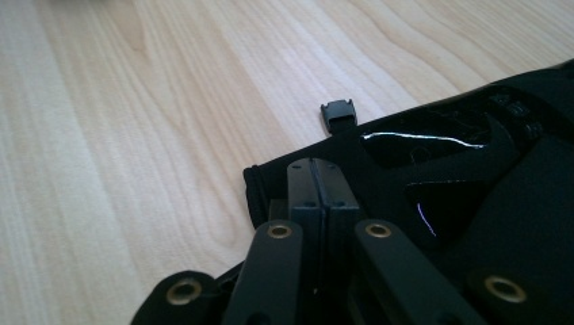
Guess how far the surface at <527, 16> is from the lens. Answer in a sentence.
It's roughly 14.7 cm from the lens.

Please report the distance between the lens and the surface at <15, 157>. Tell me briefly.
12.5 cm from the camera.

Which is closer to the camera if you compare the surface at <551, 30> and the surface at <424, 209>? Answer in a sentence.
It's the surface at <424, 209>.

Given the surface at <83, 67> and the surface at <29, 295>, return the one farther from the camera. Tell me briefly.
The surface at <83, 67>, by depth.

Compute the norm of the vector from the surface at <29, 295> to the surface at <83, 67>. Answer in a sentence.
It comes to 10.2 cm.

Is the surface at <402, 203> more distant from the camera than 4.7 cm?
yes

